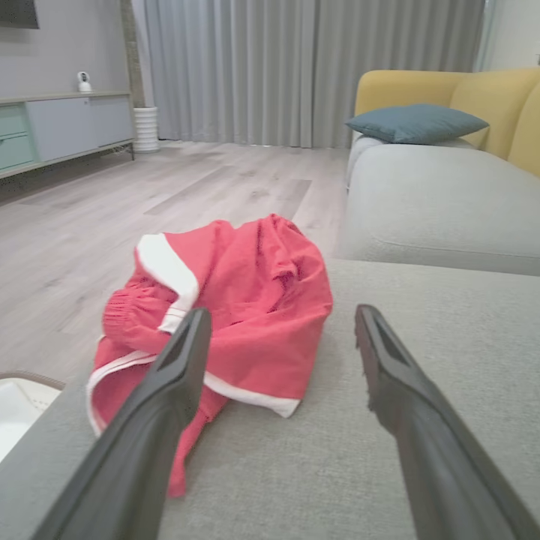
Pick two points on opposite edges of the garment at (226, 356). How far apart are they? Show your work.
True size ≈ 15.0 cm
Opposite edges: (102, 317), (307, 382)
Size in the image = sqrt((307 - 102)^2 + (382 - 317)^2) = 215 px
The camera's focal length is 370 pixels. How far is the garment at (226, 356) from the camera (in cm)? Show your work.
Distance = focal length * true size / size in the image = 370 * 15.0 / 215 = 25.8 cm
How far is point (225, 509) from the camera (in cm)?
21.1
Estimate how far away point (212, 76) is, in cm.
360.5
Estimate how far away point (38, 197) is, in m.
2.008
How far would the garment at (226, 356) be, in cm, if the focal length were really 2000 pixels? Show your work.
Distance = focal length * true size / size in the image = 2000 * 15.0 / 215 = 139.5 cm
